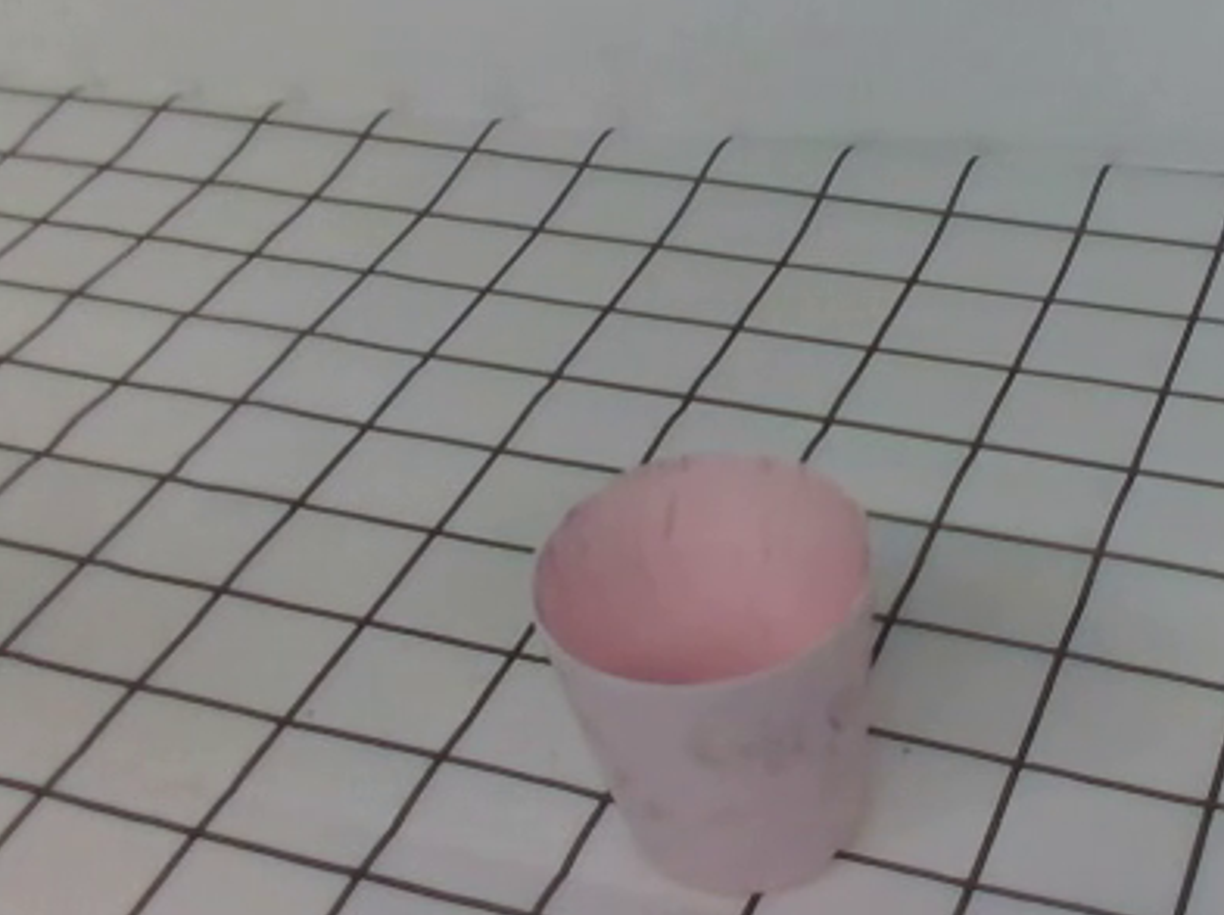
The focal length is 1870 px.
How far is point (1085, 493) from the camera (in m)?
0.554
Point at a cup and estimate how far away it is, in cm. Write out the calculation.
Location: (702, 595)
Opposite edges: (703, 455), (703, 888)
Apparent size = 888 - 455 = 433 px
Physical size ≈ 10.6 cm
Depth = focal length · physical size / apparent size = 1870 · 10.6 / 433 = 45.8 cm
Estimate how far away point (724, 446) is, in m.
0.582
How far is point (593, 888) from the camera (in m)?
0.458
